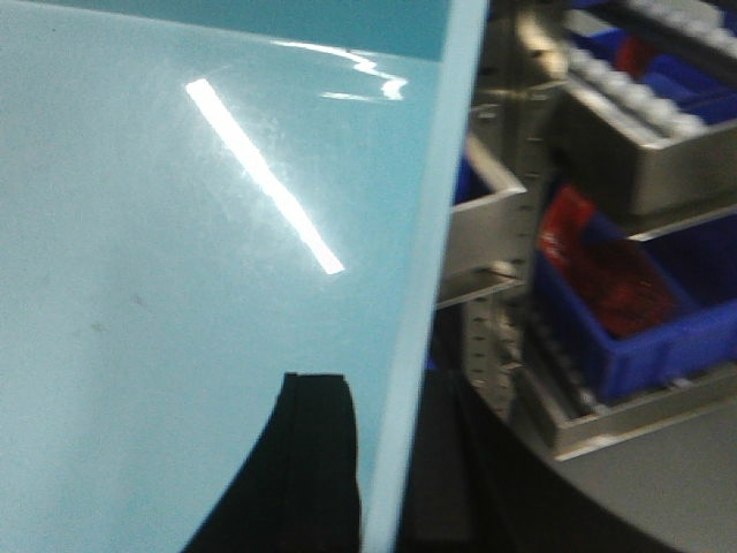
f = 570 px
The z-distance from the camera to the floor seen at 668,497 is 974 mm.
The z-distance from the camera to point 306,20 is 199 mm.
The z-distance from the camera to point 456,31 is 151 mm.
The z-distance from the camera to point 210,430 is 186 mm.
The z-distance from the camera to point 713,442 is 930 mm.
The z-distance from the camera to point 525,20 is 480 mm.
